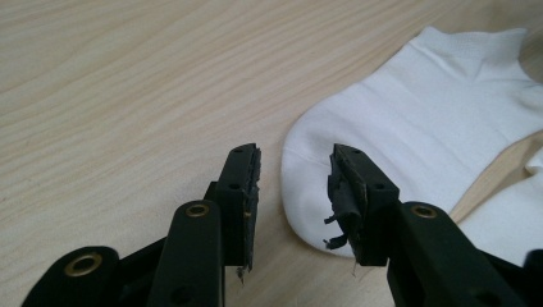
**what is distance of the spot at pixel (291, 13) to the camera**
It's 7.5 in away.

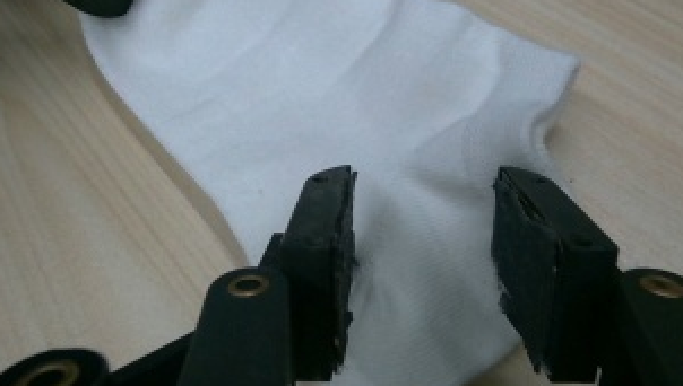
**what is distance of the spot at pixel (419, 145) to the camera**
It's 4.2 in away.

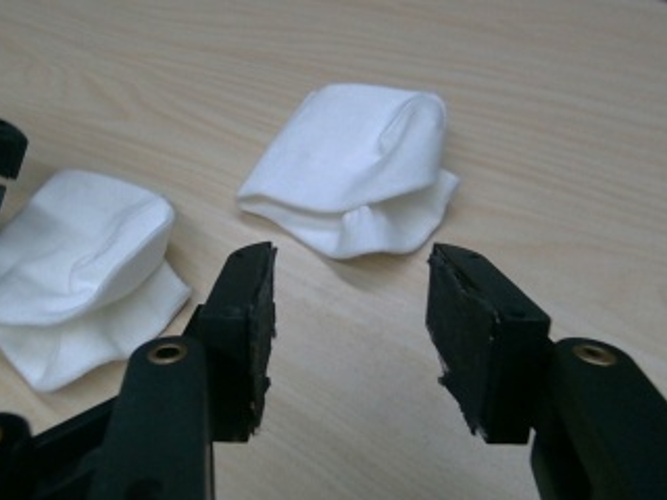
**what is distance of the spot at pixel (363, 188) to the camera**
It's 7.4 in away.

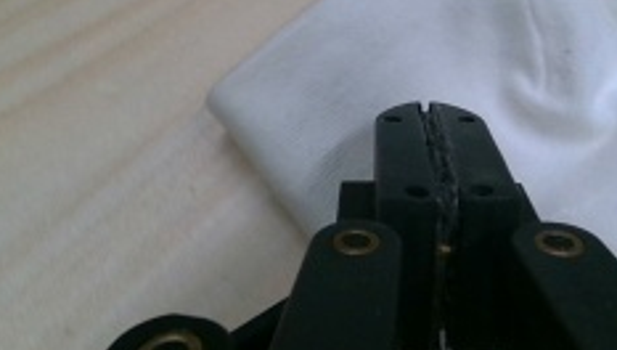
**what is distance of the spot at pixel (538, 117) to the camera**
It's 3.8 in away.

